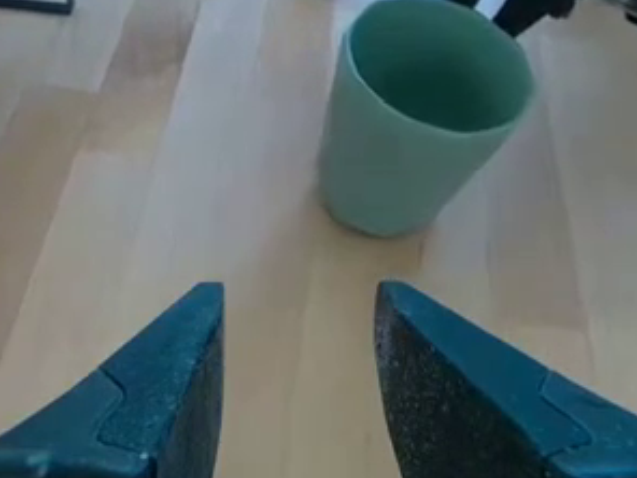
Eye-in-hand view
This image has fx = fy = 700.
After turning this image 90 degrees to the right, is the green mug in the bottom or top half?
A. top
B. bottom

B. bottom

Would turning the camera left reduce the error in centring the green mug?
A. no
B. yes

A. no

